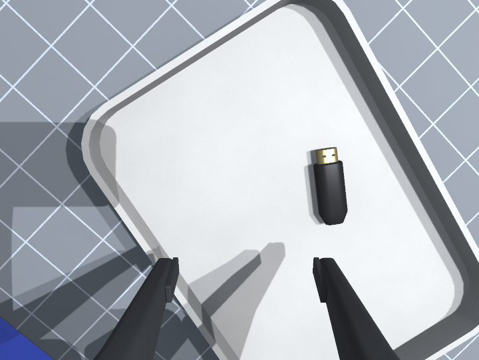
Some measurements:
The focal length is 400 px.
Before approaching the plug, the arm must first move 0.04 m right and 0.02 m up.
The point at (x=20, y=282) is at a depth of 0.22 m.
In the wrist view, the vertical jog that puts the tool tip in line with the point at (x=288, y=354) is 0.08 m down.
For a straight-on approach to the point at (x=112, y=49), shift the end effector 0.07 m left and 0.09 m up.
